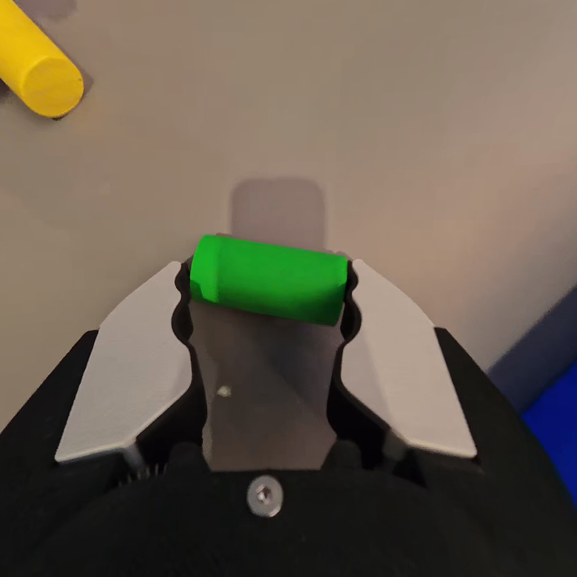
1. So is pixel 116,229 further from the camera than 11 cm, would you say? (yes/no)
Yes.
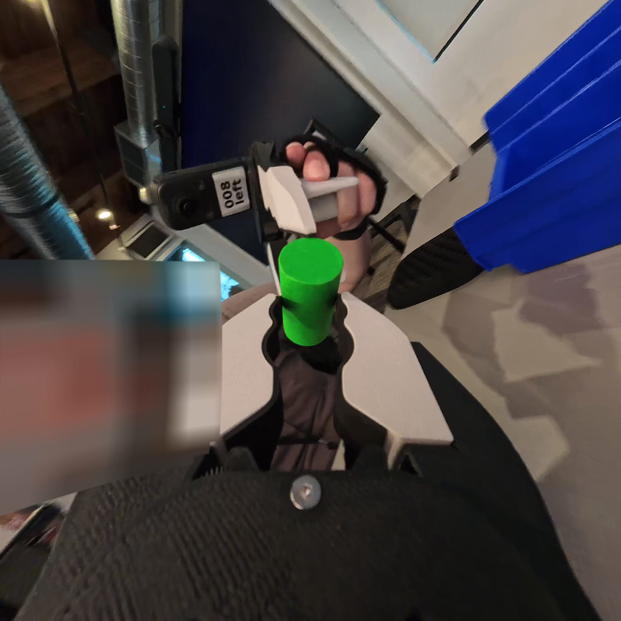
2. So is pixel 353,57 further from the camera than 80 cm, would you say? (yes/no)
Yes.
